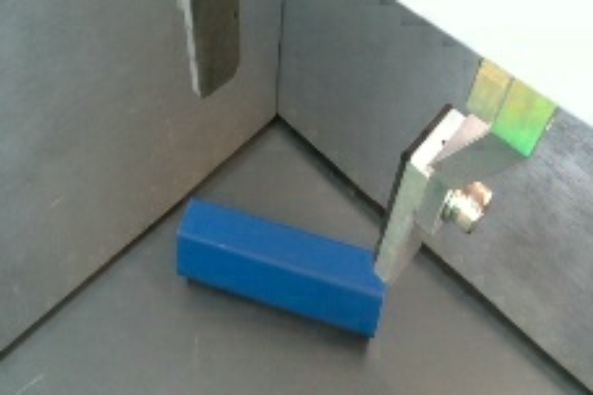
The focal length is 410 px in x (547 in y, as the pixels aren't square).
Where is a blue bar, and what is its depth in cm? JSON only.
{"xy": [308, 274], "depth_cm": 28.2}
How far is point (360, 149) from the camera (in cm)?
36.5
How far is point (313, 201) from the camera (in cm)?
36.9
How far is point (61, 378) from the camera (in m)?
0.293
